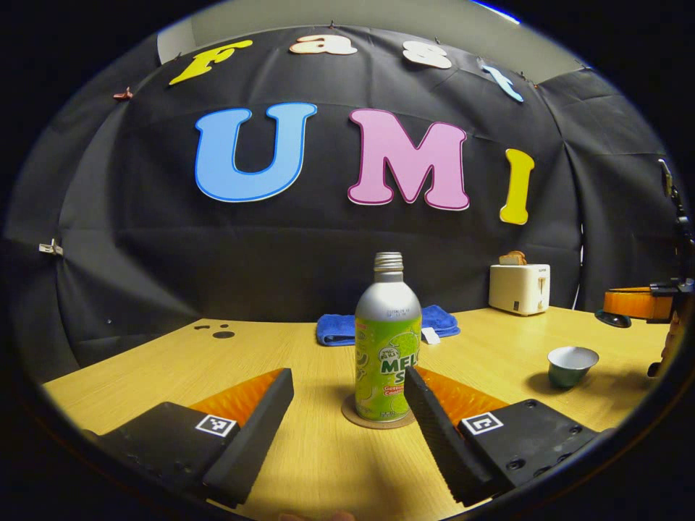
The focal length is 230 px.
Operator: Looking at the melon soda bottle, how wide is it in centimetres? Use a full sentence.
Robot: To grasp the melon soda bottle, the gripper must open about 4.9 centimeters.
